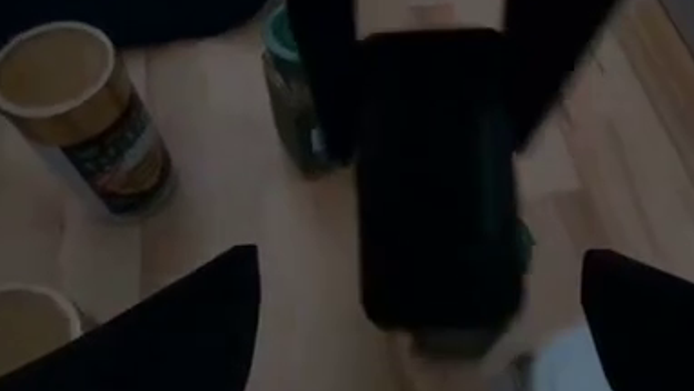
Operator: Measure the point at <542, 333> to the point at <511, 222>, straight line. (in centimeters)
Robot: approximately 24.3 centimeters
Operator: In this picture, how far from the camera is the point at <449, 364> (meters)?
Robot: approximately 0.319 meters
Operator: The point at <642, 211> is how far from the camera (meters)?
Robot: approximately 0.360 meters
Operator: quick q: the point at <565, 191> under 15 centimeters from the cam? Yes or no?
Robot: no
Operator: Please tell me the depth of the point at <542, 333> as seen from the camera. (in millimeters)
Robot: approximately 326 millimeters
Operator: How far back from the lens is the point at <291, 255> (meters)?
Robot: approximately 0.353 meters
